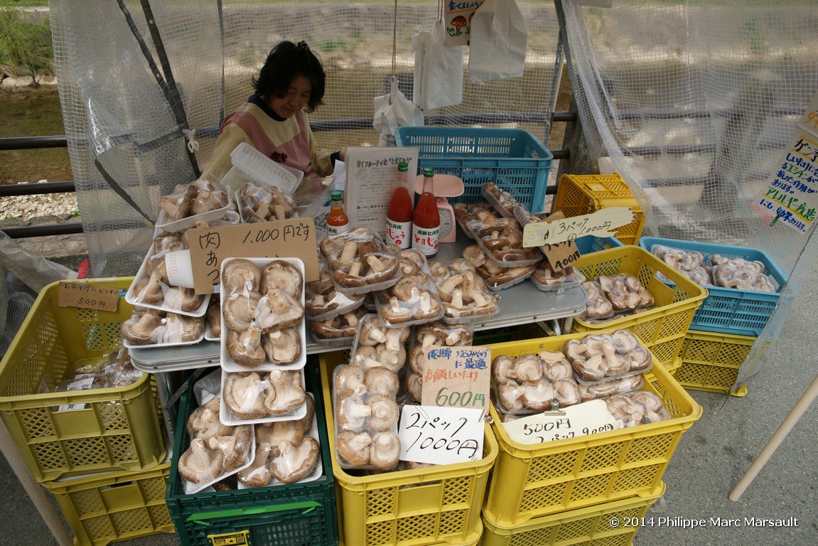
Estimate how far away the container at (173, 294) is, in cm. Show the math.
Endpoints: (134, 278), (204, 315)
Actual size ~ 20.2 cm
Apparent size = sqrt((204 - 134)**2 + (315 - 278)**2) = 79 px
Focal length ~ 550 px
Distance from the camera = focal length * actual size / apparent size = 550 * 20.2 / 79 = 140.6 cm
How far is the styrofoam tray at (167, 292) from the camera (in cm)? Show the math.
Endpoints: (134, 278), (204, 315)
Actual size ~ 20.1 cm
Apparent size = sqrt((204 - 134)**2 + (315 - 278)**2) = 79 px
Distance from the camera = focal length * actual size / apparent size = 550 * 20.1 / 79 = 139.9 cm
